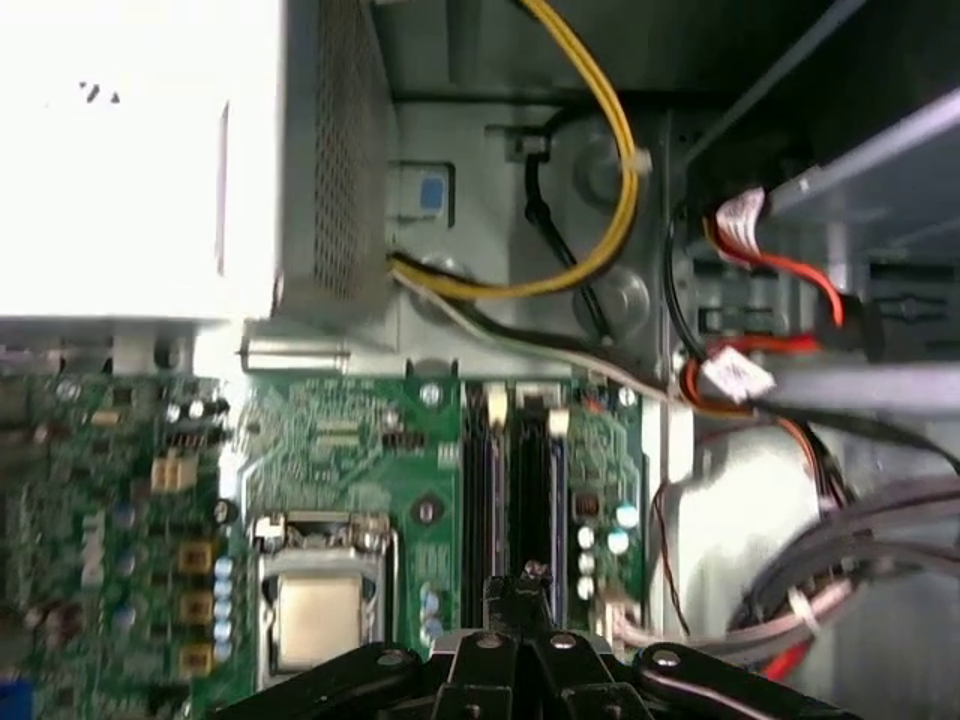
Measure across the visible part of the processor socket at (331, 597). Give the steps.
Real span ≈ 4.7 cm
Edges: (259, 600), (390, 595)
Span in the image = sqrt((390 - 259)^2 + (600 - 595)^2) = 131 px
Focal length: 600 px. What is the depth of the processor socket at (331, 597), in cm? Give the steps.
Depth = focal length * real span / span in the image = 600 * 4.7 / 131 = 21.5 cm
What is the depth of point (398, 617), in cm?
21.8
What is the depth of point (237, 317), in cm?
7.8
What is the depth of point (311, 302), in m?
0.096
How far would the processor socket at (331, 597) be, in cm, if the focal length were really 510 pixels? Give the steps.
Depth = focal length * real span / span in the image = 510 * 4.7 / 131 = 18.3 cm
